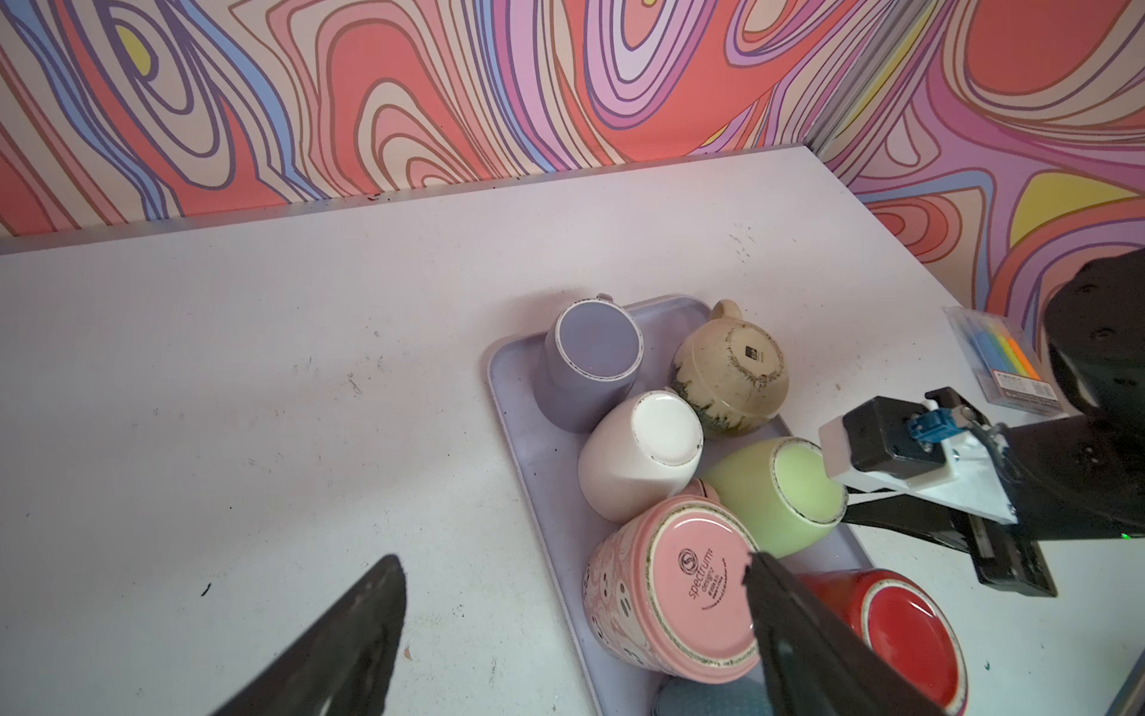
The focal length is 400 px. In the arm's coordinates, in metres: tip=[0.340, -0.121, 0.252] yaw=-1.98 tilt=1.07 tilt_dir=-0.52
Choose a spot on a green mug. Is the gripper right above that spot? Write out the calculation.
Green mug: at (777, 490)
Spot straight below the gripper: (505, 624)
Gap right in the picture ≈ 0.168 m
Gap up in the picture ≈ 0.067 m
Picture right, in the arm's axes = (cos(yaw), sin(yaw)) = (cos(-1.98), sin(-1.98)) = (-0.398, -0.917)
Picture up, in the arm's axes = (-sin(yaw), cos(yaw)) = (0.917, -0.398)
Move = gap right · picture right + gap up · picture up = 0.168 · (-0.398, -0.917) + 0.067 · (0.917, -0.398) = (-0.005, -0.181) m
Goal = tip + move = (0.340, -0.121) + (-0.005, -0.181) = (0.335, -0.302) m
Distance to move = √((-0.005)² + (-0.181)²) = 0.181 m
Lined up (within 0.02 m)? 0.181 ≥ 0.02, so no
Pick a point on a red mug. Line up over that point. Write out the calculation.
Red mug: at (876, 600)
Spot straight below the gripper: (505, 624)
Gap right in the picture ≈ 0.237 m
Gap up in the picture ≈ 0.008 m
Picture right, in the arm's axes = (cos(yaw), sin(yaw)) = (cos(-1.98), sin(-1.98)) = (-0.398, -0.917)
Picture up, in the arm's axes = (-sin(yaw), cos(yaw)) = (0.917, -0.398)
Move = gap right · picture right + gap up · picture up = 0.237 · (-0.398, -0.917) + 0.008 · (0.917, -0.398) = (-0.087, -0.221) m
Goal = tip + move = (0.340, -0.121) + (-0.087, -0.221) = (0.253, -0.342) m
Distance to move = √((-0.087)² + (-0.221)²) = 0.238 m
Lined up before the move (within 0.02 m)? 0.238 ≥ 0.02, so no
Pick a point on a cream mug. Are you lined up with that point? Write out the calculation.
Cream mug: at (729, 366)
Spot straight below the gripper: (505, 624)
Gap right in the picture ≈ 0.162 m
Gap up in the picture ≈ 0.164 m
Picture right, in the arm's axes = (cos(yaw), sin(yaw)) = (cos(-1.98), sin(-1.98)) = (-0.398, -0.917)
Picture up, in the arm's axes = (-sin(yaw), cos(yaw)) = (0.917, -0.398)
Move = gap right · picture right + gap up · picture up = 0.162 · (-0.398, -0.917) + 0.164 · (0.917, -0.398) = (0.086, -0.214) m
Goal = tip + move = (0.340, -0.121) + (0.086, -0.214) = (0.426, -0.335) m
Distance to move = √(0.086² + (-0.214)²) = 0.231 m
Lined up (within 0.02 m)? 0.231 ≥ 0.02, so no
